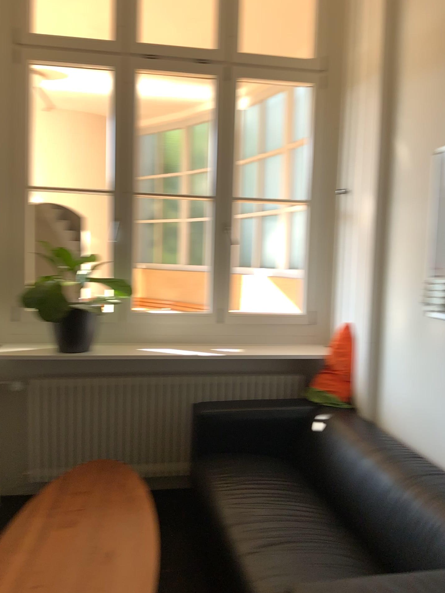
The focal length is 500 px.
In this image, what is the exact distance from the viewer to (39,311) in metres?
2.65

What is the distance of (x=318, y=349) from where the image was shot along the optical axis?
3.12 m

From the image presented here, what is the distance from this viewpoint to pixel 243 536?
5.95 ft

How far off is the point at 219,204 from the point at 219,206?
14 mm

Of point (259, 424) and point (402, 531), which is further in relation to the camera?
point (259, 424)

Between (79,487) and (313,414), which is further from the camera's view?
(313,414)

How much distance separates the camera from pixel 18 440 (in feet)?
9.25

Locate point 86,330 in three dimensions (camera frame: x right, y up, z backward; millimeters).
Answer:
(-741, -185, -2718)

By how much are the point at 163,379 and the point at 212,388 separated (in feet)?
1.00

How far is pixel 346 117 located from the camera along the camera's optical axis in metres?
3.03

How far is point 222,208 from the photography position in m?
3.08

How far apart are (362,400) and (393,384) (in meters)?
0.29

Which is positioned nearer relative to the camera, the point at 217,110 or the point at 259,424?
the point at 259,424

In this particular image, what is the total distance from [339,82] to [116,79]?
1380mm

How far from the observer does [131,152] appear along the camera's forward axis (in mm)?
3043

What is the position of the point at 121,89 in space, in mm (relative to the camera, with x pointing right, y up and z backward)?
(-606, 1245, -2998)

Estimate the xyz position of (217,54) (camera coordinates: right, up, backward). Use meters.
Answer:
(-0.03, 1.49, -3.06)

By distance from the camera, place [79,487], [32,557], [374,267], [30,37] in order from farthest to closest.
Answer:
[30,37], [374,267], [79,487], [32,557]

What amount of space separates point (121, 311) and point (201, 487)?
1192 millimetres

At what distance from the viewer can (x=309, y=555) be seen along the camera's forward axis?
1.72m

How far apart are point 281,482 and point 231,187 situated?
1.74m

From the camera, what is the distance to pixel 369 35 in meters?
2.67

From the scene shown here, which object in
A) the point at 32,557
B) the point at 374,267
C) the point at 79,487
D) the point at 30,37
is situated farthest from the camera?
the point at 30,37
